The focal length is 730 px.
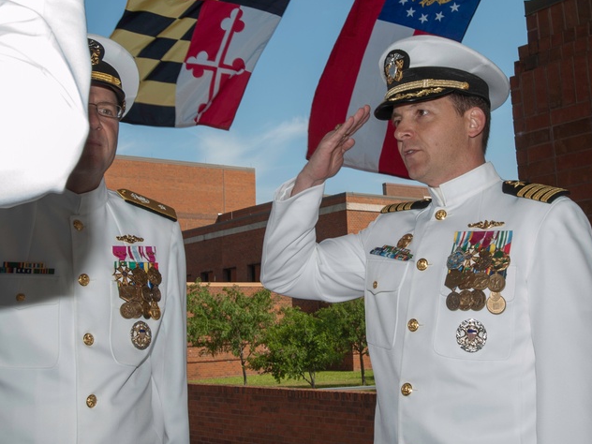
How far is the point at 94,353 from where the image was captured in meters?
2.35

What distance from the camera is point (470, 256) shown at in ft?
8.15

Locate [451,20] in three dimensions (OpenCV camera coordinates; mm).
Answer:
(1115, -1462, 5418)

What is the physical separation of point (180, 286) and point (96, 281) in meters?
0.44

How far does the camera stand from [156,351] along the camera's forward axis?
2646 mm

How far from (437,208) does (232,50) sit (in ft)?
8.53

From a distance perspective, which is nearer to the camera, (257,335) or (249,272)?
(257,335)

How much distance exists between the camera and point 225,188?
159 ft

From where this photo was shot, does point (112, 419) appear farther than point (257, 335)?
No

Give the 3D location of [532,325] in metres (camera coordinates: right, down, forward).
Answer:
(0.70, 0.31, 2.26)

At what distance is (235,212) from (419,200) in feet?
109

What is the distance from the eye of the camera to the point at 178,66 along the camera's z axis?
470 cm

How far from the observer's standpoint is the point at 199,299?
23.3 metres

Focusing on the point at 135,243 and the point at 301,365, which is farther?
the point at 301,365

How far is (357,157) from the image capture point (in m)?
4.96

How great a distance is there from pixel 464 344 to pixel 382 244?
0.60 metres

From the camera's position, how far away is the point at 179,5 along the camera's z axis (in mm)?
4632

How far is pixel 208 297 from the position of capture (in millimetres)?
23024

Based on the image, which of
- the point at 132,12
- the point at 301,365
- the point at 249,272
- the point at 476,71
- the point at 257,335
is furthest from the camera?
the point at 249,272

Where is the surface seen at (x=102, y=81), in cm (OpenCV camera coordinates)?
(-71, -52, 263)

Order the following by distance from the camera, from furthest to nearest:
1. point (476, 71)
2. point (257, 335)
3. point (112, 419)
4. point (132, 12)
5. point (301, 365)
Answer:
point (257, 335), point (301, 365), point (132, 12), point (476, 71), point (112, 419)

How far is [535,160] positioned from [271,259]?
8.00ft

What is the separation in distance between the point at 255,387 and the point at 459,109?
8555mm
